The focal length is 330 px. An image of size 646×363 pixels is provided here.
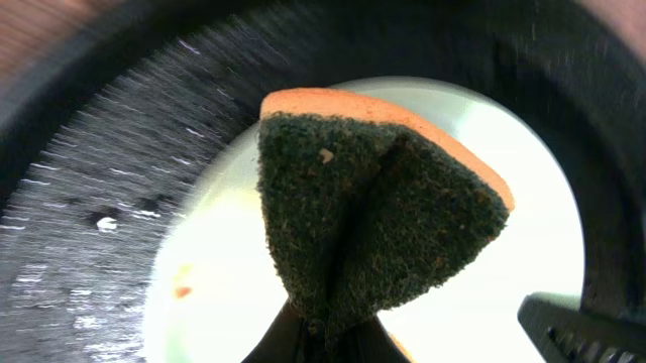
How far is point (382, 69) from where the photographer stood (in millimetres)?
147

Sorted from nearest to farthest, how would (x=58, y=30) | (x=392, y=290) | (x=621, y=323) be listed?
(x=392, y=290) < (x=58, y=30) < (x=621, y=323)

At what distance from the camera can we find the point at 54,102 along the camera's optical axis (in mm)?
119

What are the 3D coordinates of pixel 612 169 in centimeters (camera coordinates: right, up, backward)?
(15.4, 0.7, -17.4)

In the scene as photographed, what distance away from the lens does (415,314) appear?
0.17 meters

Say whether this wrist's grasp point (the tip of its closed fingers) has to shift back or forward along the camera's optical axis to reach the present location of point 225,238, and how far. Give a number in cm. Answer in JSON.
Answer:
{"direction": "forward", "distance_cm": 4.5}

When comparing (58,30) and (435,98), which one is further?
(435,98)

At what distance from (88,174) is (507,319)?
21.3 centimetres

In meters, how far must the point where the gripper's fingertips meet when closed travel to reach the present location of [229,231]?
0.06

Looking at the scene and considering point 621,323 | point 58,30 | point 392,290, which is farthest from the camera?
point 621,323

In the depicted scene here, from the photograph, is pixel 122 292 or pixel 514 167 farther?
pixel 514 167

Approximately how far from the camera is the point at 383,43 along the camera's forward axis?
142 mm

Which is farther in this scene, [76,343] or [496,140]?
[496,140]

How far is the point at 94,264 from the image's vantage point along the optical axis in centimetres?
13.0

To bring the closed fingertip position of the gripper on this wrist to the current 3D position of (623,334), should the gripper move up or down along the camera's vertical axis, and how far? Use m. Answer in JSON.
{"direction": "down", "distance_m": 0.032}

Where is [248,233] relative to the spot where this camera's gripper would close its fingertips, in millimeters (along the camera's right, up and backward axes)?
(-32, 12, -46)

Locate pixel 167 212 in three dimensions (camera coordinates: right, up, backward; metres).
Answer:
(-0.065, -0.012, -0.134)

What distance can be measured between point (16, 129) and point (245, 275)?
0.10 m

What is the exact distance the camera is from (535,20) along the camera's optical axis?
14.1 centimetres

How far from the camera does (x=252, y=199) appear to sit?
0.464 feet

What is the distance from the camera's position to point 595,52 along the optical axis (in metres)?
0.15

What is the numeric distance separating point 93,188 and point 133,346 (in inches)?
2.73

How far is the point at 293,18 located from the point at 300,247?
0.10 metres

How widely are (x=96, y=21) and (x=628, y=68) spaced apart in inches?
8.90

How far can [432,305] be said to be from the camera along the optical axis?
170 millimetres

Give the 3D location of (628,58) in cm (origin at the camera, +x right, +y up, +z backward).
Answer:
(13.8, 5.6, -14.9)

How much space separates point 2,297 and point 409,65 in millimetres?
190
